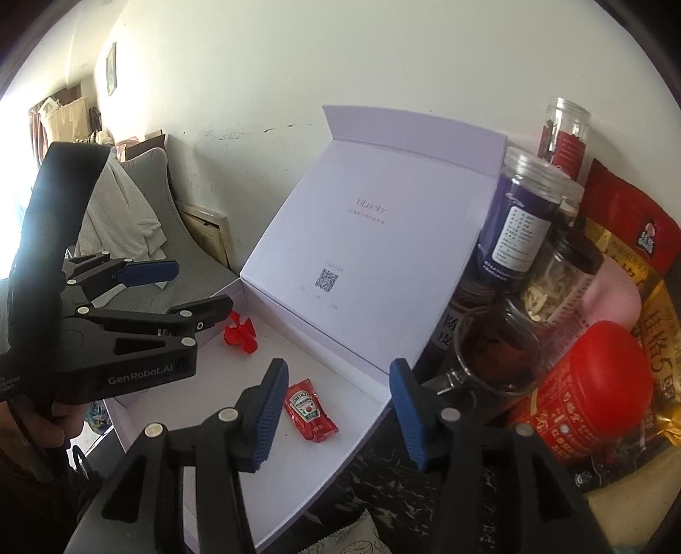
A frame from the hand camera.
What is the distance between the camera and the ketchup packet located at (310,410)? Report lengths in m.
It's 0.230m away.
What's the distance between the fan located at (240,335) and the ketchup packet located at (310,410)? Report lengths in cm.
Around 11.8cm, point to point.
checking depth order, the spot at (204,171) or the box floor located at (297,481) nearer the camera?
Pretty sure it's the box floor located at (297,481).
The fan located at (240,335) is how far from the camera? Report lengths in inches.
11.1in, roughly.
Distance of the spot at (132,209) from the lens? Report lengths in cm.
Approximately 58.0cm.
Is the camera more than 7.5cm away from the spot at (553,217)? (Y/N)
Y
